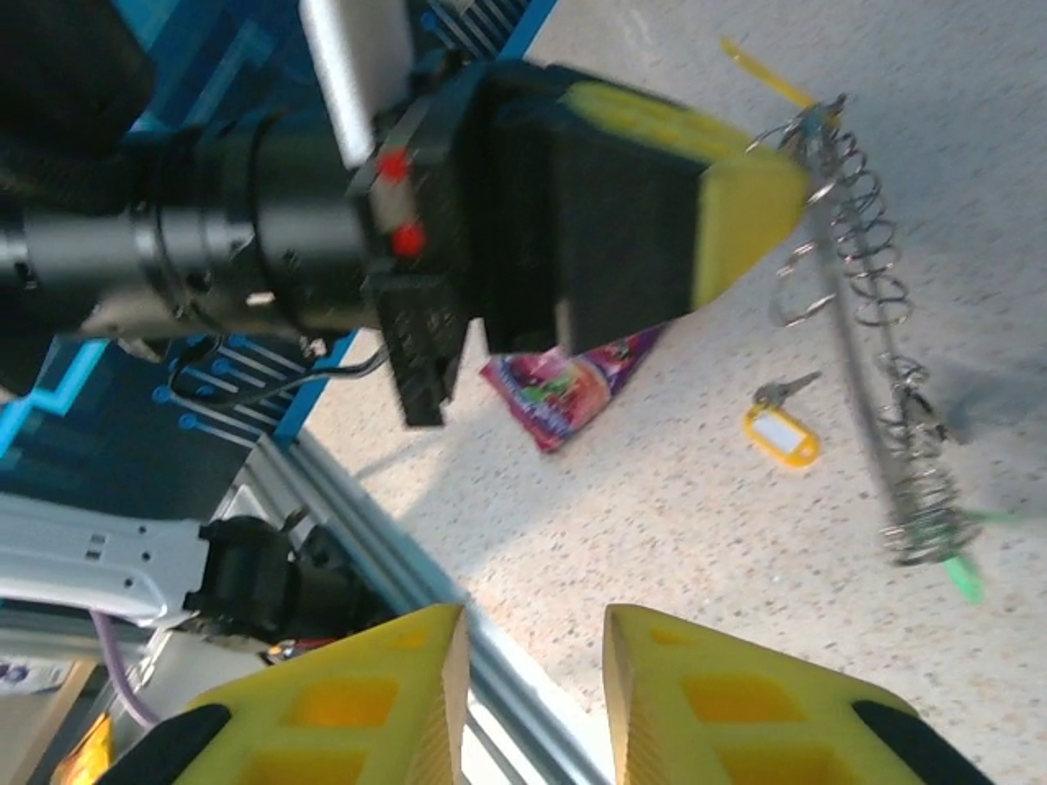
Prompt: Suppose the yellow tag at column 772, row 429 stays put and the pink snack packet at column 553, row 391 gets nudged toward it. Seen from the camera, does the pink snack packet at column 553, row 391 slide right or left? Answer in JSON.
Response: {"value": "right"}

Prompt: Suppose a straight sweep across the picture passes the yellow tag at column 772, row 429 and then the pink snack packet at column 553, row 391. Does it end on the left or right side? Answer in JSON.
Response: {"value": "left"}

